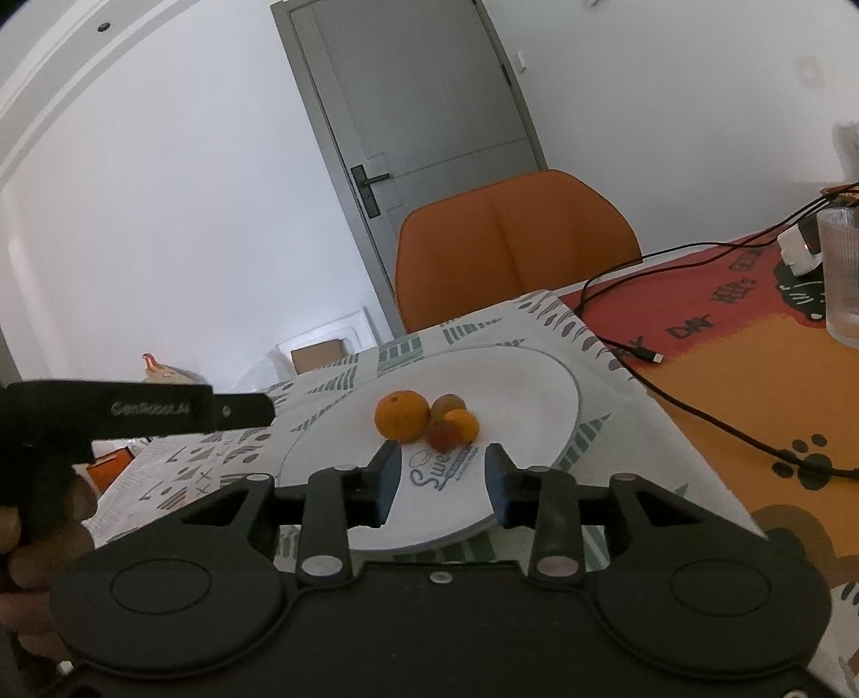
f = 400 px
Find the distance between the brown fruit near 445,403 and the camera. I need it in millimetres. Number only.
299

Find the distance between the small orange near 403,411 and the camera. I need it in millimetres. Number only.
299

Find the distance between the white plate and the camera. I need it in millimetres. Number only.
284

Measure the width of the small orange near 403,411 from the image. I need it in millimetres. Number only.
42

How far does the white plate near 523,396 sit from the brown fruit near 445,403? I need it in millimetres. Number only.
58

